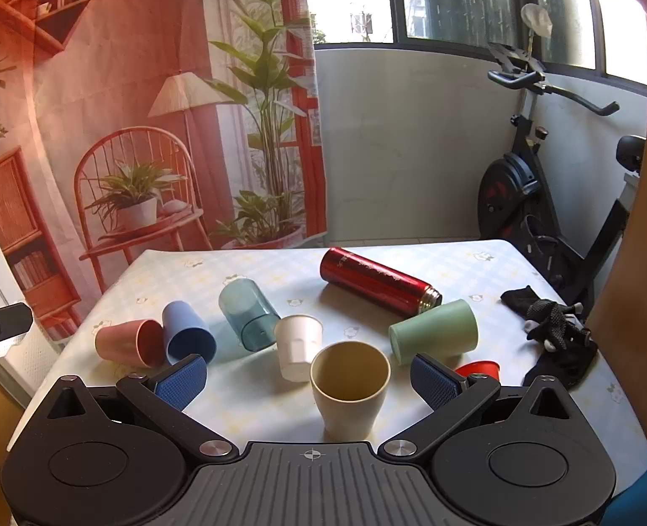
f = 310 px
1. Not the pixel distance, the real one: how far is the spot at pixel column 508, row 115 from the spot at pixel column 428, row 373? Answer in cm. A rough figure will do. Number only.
168
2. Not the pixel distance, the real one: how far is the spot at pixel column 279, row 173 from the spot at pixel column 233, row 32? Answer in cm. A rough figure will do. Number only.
55
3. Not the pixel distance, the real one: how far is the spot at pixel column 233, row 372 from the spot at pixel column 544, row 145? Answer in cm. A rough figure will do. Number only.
154
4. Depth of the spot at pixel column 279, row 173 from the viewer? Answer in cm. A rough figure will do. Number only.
113
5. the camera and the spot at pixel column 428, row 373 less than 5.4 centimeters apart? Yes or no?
No.
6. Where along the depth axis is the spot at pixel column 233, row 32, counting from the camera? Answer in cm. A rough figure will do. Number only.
79
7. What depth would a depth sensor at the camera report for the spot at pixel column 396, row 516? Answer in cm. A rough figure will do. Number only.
4
